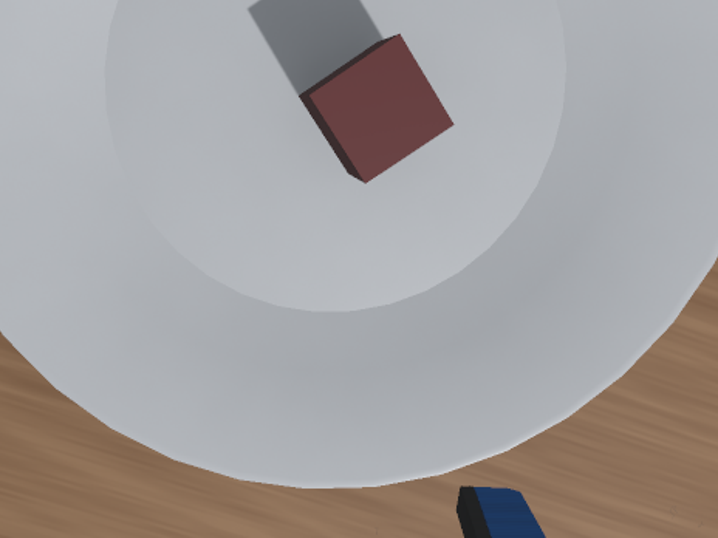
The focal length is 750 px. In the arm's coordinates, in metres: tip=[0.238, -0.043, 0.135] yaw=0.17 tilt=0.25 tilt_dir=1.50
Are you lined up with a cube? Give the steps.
Cube: at (376, 108)
Where the gripper would land: (179, 292)
Gap right in the image ≈ 0.056 m
Gap up in the image ≈ 0.060 m
Image right, in the arm's axes = (cos(yaw), sin(yaw)) = (cos(0.17), sin(0.17)) = (0.986, 0.169)
Image up, in the arm's axes = (-sin(yaw), cos(yaw)) = (-0.169, 0.986)
Move = gap right × image right + gap up × image up = 0.056 × (0.986, 0.169) + 0.060 × (-0.169, 0.986) = (0.045, 0.069) m
Target = tip + move = (0.238, -0.043) + (0.045, 0.069) = (0.283, 0.026) m
Length of the move = √(0.045² + 0.069²) = 0.082 m
Lined up (within 0.02 m)? 0.082 ≥ 0.02, so no
